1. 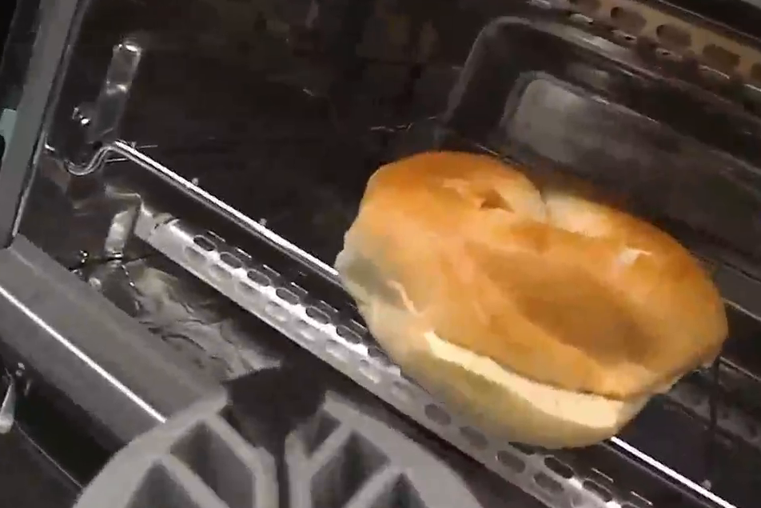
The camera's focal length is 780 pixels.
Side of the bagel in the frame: right.
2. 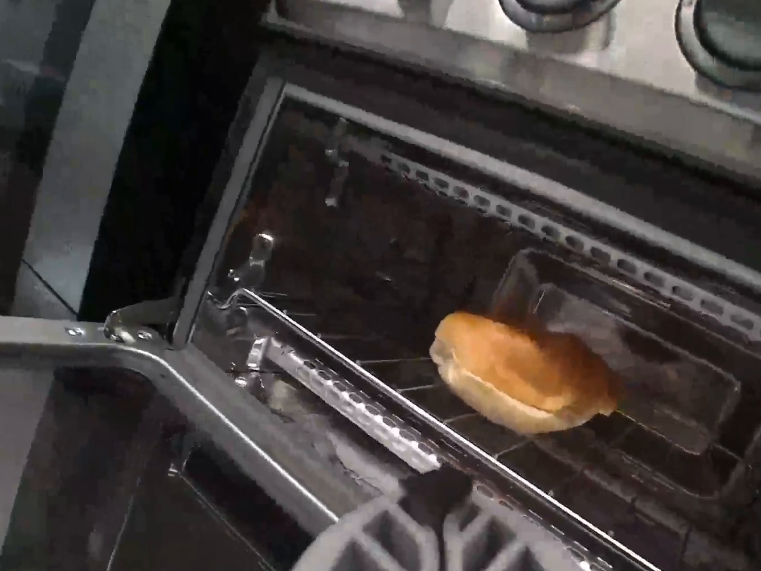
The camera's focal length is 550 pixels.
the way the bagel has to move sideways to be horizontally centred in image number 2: left.
